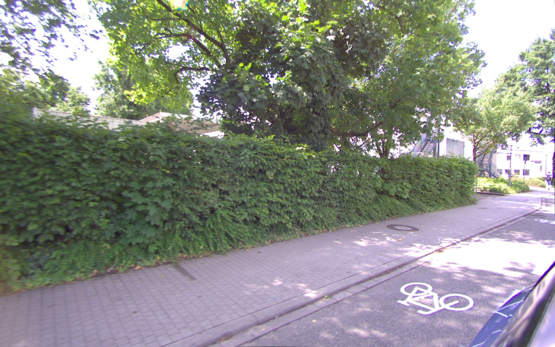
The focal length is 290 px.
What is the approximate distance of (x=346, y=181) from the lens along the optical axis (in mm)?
7238

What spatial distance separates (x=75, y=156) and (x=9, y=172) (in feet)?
2.20

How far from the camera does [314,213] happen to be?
6.76 metres

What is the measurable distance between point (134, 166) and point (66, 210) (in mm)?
1009

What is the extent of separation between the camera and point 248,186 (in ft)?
17.8

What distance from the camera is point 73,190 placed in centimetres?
379

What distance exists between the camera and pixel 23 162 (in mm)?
3466

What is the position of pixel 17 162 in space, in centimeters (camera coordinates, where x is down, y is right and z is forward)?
(-9, -303, 339)

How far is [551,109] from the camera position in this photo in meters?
30.6

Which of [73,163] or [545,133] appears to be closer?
[73,163]

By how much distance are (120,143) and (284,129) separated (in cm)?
536

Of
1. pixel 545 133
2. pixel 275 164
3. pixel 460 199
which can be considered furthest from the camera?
pixel 545 133

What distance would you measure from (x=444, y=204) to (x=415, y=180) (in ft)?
8.06

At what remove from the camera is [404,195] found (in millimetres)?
9404

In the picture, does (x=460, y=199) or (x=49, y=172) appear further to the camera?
(x=460, y=199)

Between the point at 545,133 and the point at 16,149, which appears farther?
the point at 545,133

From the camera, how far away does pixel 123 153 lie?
161 inches

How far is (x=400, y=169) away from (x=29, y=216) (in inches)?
362

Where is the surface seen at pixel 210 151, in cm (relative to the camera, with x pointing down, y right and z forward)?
(-30, -106, 481)

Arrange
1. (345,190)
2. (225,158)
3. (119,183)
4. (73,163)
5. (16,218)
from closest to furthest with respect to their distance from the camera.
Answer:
1. (16,218)
2. (73,163)
3. (119,183)
4. (225,158)
5. (345,190)

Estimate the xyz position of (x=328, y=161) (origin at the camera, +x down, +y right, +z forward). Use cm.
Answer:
(-20, 132, 691)

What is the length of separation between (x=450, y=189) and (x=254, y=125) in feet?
30.3

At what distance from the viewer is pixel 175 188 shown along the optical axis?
4507 millimetres
